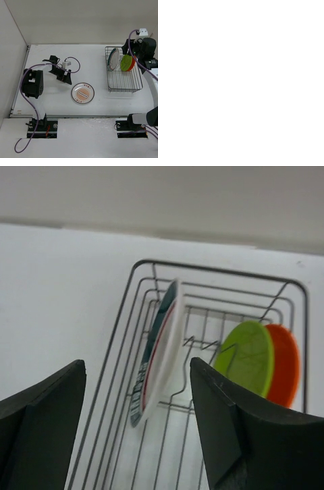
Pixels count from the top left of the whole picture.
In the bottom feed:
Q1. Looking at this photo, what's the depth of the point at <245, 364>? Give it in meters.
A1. about 0.340 m

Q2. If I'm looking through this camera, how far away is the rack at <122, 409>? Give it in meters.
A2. about 0.427 m

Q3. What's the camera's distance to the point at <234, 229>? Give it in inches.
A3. about 20.2 in

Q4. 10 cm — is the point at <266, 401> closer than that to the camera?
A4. yes

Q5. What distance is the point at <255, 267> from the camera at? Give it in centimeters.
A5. about 51.9 cm

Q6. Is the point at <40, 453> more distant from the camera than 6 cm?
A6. yes

